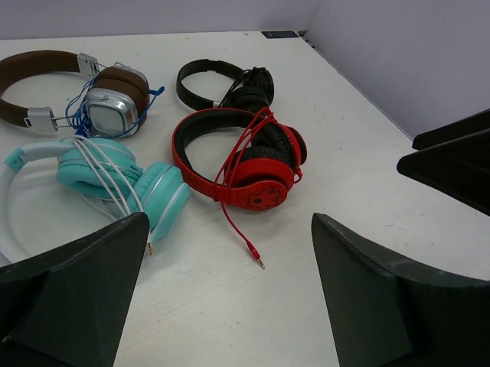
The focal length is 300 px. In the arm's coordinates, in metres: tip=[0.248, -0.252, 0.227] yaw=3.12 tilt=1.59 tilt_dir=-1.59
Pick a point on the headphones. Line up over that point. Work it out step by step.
Headphones: pixel (254, 95)
Spot straight below the gripper: (177, 332)
Offset right in the image ~ 0.066 m
Offset up in the image ~ 0.330 m
Image right, in the arm's axes = (cos(yaw), sin(yaw)) = (cos(3.12), sin(3.12)) = (-1.000, 0.022)
Image up, in the arm's axes = (-sin(yaw), cos(yaw)) = (-0.022, -1.000)
Move = offset right * image right + offset up * image up = 0.066 * (-1.000, 0.022) + 0.330 * (-0.022, -1.000) = (-0.073, -0.329) m
Target = tip + move = (0.248, -0.252) + (-0.073, -0.329) = (0.175, -0.581) m
Distance to move = sqrt((-0.073)**2 + (-0.329)**2) = 0.337 m
Lined up before the move (within 0.02 m)? 0.337 >= 0.02, so no
